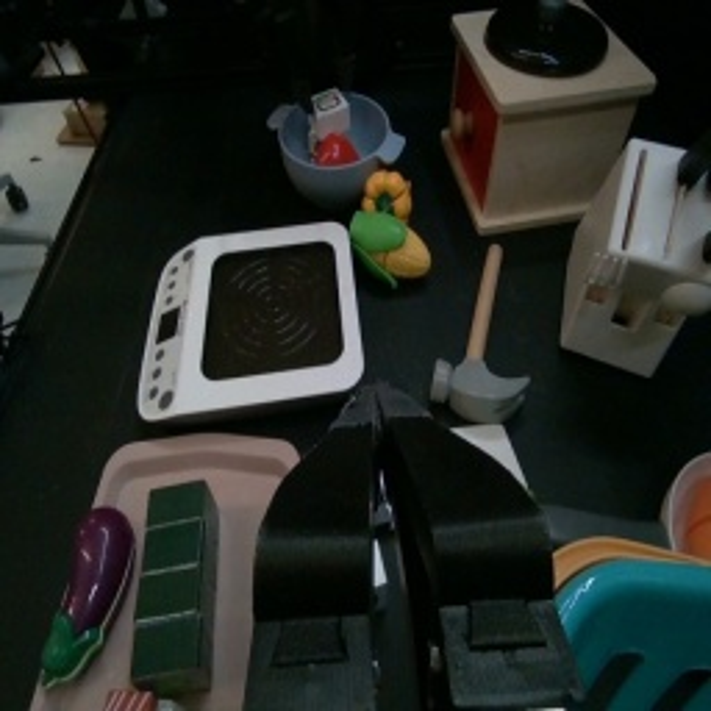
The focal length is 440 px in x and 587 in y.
(1) Report the depth value at the tabletop at <168, 198>.
Solution: 50.3 centimetres.
(2) The spot at pixel <118, 223> vs the spot at pixel <243, 367>, which is nearer the lens?
Solution: The spot at pixel <243, 367>.
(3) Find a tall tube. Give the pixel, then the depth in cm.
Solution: Not in frame.
